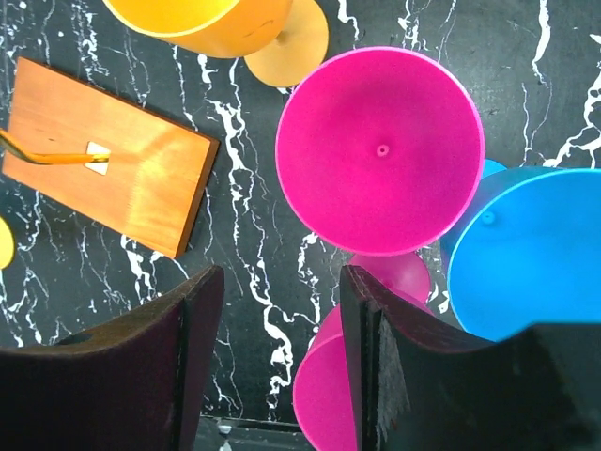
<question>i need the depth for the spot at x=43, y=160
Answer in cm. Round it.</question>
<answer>approx. 29cm</answer>
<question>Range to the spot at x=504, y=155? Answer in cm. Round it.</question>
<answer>approx. 28cm</answer>
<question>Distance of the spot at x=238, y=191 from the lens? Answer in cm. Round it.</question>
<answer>approx. 34cm</answer>
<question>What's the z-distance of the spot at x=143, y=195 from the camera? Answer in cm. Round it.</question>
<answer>approx. 34cm</answer>
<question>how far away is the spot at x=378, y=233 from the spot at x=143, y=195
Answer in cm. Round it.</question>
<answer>approx. 25cm</answer>
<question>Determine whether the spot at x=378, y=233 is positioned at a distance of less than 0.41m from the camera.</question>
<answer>yep</answer>
